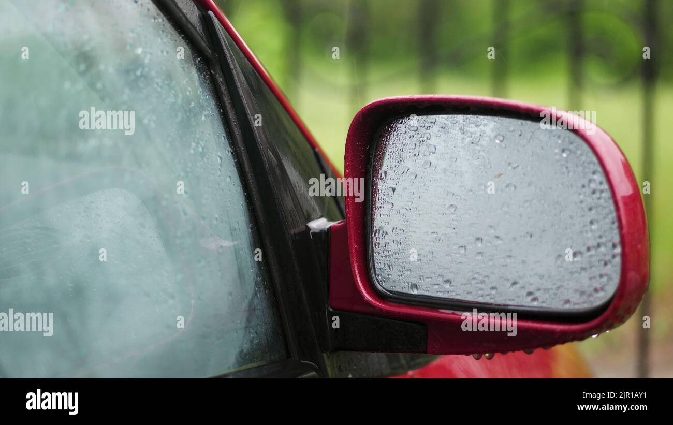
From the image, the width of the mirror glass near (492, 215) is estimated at 17.8 centimeters.
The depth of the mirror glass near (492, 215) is 66.3 centimeters.
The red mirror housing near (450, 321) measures 21.9 centimeters across.
